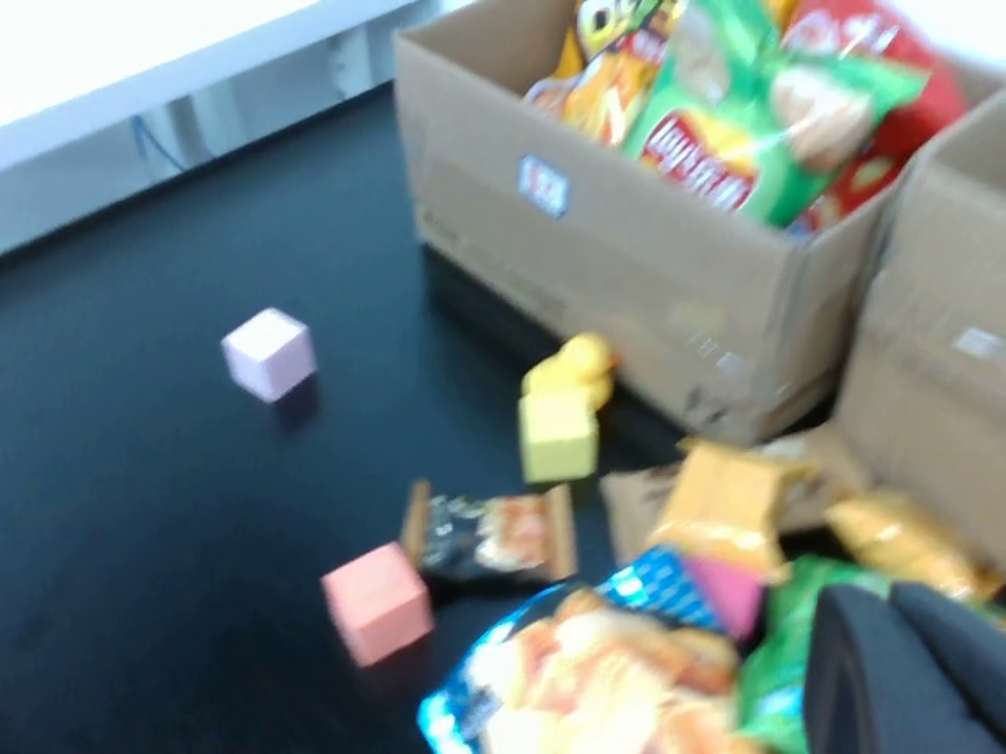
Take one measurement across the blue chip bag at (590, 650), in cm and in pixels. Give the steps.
Actual size ≈ 11.8 cm
Opposite edges: (469, 650), (734, 650)
Apparent size = 734 - 469 = 265 px
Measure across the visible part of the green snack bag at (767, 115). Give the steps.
Actual size ≈ 11.2 cm
Opposite edges: (661, 69), (854, 154)
Apparent size = √((854 - 661)² + (154 - 69)²) = 211 px
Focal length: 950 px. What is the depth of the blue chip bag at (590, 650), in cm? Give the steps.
Distance from the camera = focal length × actual size / apparent size = 950 × 11.8 / 265 = 42.3 cm
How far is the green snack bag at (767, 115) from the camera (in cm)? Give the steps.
Distance from the camera = focal length × actual size / apparent size = 950 × 11.2 / 211 = 50.4 cm
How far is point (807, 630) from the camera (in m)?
0.407
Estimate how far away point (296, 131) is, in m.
0.809
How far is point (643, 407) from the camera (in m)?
0.584
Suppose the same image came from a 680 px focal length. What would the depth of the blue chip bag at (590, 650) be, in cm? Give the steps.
Distance from the camera = focal length × actual size / apparent size = 680 × 11.8 / 265 = 30.3 cm
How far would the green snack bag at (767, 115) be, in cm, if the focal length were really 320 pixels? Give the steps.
Distance from the camera = focal length × actual size / apparent size = 320 × 11.2 / 211 = 17.0 cm
